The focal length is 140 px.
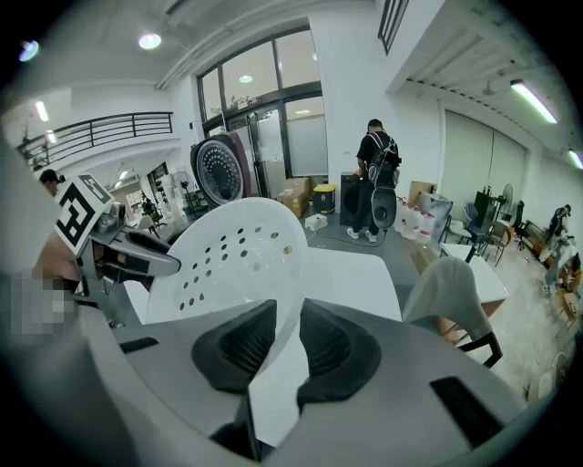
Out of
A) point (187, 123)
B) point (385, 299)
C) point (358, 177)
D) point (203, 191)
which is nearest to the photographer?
point (385, 299)

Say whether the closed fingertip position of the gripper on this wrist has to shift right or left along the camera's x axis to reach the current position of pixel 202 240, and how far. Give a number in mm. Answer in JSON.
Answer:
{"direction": "left", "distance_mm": 121}

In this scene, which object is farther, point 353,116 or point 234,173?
point 353,116

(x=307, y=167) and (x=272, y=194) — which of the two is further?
(x=272, y=194)

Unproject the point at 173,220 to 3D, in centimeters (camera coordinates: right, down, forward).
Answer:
(-389.8, -35.1, 384.0)

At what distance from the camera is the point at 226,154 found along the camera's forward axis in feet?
1.196

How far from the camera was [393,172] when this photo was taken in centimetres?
118.2

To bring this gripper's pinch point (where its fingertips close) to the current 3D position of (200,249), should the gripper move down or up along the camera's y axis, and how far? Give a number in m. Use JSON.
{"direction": "up", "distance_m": 0.025}

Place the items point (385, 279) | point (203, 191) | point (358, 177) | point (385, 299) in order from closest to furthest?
point (385, 299)
point (385, 279)
point (203, 191)
point (358, 177)

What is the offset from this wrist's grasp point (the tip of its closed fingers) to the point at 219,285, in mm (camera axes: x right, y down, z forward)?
(-83, 18, 55)

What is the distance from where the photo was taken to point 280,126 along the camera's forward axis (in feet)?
8.843

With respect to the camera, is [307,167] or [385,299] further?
[307,167]

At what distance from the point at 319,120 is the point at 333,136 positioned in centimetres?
53.8

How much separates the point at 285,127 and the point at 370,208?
2.565 metres

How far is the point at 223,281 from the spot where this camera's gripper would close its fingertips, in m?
0.098

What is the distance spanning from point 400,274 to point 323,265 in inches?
53.85

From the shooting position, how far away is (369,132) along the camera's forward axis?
1233 millimetres

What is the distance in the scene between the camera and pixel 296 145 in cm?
281.7

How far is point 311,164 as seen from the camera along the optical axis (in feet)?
9.561

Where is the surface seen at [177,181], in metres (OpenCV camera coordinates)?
(-3.471, -1.510, 3.447)

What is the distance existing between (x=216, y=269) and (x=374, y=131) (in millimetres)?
1839

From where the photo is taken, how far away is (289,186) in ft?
8.994

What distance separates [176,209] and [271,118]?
4.243m

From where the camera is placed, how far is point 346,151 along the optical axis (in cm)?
232.0

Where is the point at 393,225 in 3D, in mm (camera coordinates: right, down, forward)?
(1843, -87, 2088)

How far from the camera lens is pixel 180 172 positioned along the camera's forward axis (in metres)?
3.389

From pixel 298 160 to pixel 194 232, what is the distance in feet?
10.650
